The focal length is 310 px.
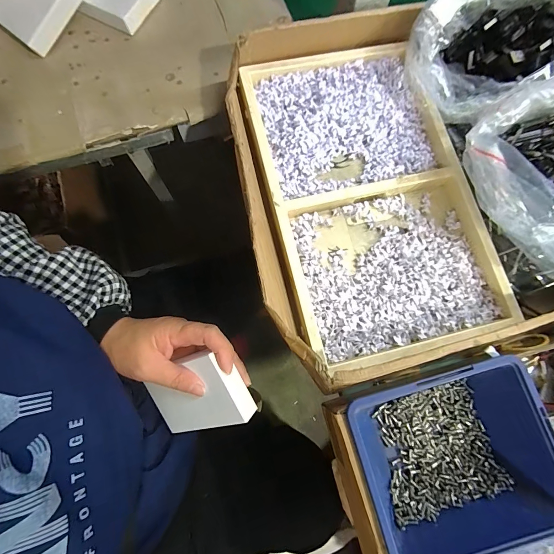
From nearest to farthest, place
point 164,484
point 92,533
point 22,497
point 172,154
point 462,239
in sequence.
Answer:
1. point 22,497
2. point 92,533
3. point 462,239
4. point 164,484
5. point 172,154

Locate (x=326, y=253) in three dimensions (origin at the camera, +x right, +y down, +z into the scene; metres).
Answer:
(0.049, -0.023, 0.309)

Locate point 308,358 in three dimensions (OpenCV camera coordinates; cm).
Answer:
(2.7, 6.9, 26.4)

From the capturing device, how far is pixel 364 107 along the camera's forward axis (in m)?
0.321

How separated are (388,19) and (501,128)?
170mm

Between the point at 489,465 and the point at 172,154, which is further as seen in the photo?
the point at 172,154

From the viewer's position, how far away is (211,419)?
0.983 ft

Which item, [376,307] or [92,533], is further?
[376,307]

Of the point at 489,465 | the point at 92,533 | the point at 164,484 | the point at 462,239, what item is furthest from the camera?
the point at 164,484

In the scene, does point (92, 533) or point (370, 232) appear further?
point (370, 232)

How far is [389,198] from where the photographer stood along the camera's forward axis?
320 mm

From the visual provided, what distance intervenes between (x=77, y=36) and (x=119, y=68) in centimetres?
8.0

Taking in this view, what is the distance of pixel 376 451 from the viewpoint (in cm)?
26.2

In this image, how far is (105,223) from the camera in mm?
985

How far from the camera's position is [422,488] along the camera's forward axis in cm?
25.6

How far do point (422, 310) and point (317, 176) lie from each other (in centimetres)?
16.9

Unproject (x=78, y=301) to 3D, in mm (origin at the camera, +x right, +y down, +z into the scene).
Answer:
(-185, 23, 291)

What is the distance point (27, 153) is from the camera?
13.30 inches

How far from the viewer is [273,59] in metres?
0.332

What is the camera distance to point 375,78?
1.113ft

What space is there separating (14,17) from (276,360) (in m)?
0.913

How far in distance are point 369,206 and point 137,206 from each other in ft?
2.826

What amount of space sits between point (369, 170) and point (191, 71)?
24.1 centimetres
